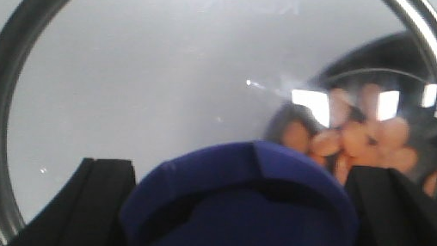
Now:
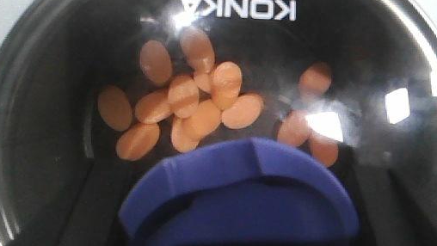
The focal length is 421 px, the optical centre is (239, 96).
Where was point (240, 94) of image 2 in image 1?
[402, 146]
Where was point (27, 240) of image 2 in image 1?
on the gripper
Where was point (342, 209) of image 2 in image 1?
on the gripper
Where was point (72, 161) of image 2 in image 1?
hidden
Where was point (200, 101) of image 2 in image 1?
[370, 145]
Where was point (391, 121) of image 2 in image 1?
out of view
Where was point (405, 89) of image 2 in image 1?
out of view
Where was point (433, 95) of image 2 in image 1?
out of view
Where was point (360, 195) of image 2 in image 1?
on the gripper
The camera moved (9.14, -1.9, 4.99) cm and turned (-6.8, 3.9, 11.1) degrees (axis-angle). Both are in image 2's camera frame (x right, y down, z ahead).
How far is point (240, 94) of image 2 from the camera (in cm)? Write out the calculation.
Match in image 1: (402, 146)
Lens distortion: small
Corrected for the turn = (402, 146) rotated by (6.8, -3.9, -11.1) degrees = (371, 67)
Parallax in x = 371 - 240 = 131 px
Pixels from centre = 371 - 239 = 132 px
Depth = (focal length * move right - pixels from centre * move ahead) / parallax = (421 * 9.14 - 132 * 4.99) / 131 = (3847.94 - 658.68) / 131 = 3189.26 / 131 = 24.3 cm
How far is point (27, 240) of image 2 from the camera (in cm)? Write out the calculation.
Match in image 1: it moves with the camera, so can't triangulate
Depth by eye ≈ 7.7 cm
